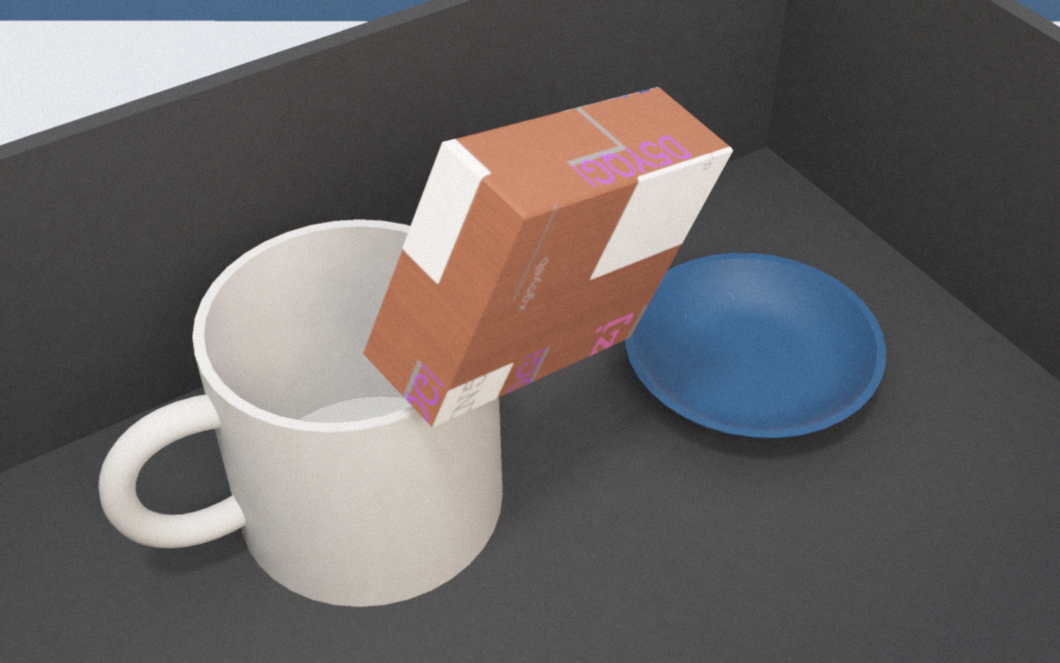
Prompt: For this photo, is the spot at <888, 491> or the mug at <312, 479> closer to the camera? Reply in plain English.
Response: the mug at <312, 479>

Prompt: 20 cm — is the box at <539, 248> closer than that to the camera? Yes or no?
Response: No

Prompt: Which one is closer to the lens, the spot at <92, 225> or the spot at <796, 154>, in this image? Reply in plain English.
Response: It's the spot at <92, 225>.

Prompt: i need the depth for the bowl at <758, 346>
Reply in plain English.
Response: About 48.5 cm.

Prompt: What is the depth value of the spot at <520, 556>? Reply in plain English.
Response: About 42.7 cm.

